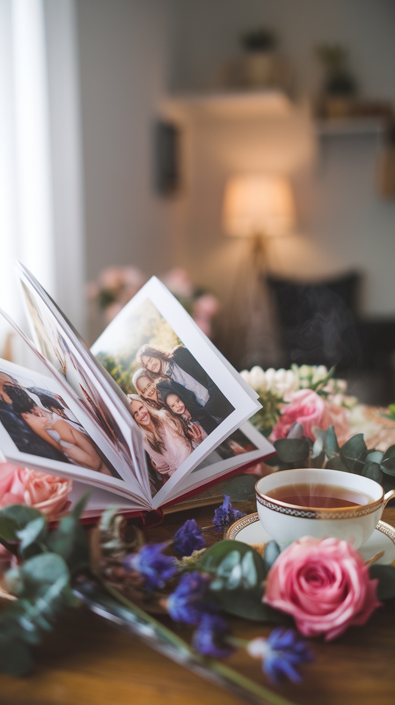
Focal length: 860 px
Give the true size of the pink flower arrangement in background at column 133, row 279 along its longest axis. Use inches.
Around 16.1 inches, longest side.
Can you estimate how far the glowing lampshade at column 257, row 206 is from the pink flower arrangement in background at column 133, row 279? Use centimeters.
Around 124.1 centimeters, point to point.
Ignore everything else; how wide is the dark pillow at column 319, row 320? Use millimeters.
I'd estimate 396 millimeters.
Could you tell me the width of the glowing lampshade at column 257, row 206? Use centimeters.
Probably around 30.7 centimeters.
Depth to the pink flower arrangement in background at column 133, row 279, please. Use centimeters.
Depth: 263.4 centimeters.
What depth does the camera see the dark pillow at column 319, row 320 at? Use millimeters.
Approximately 3739 millimeters.
